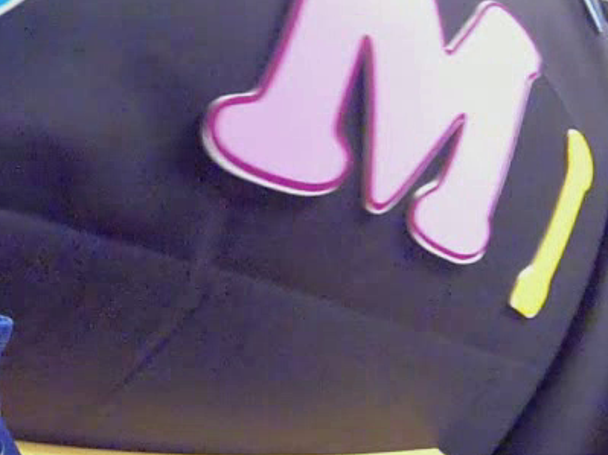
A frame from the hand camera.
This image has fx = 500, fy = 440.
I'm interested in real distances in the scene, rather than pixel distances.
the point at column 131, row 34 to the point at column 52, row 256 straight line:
7 inches
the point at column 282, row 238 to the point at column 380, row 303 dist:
6 inches
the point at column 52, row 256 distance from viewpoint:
11 inches
